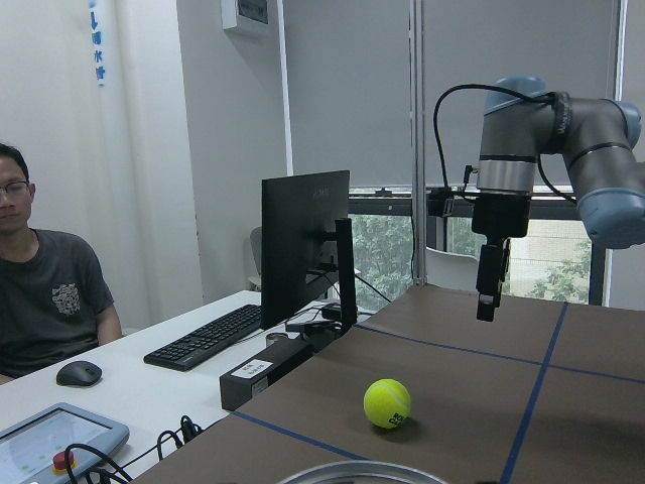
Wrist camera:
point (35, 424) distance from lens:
3 feet
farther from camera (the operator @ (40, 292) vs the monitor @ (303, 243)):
the operator
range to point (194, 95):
7 feet
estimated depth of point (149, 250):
8 feet
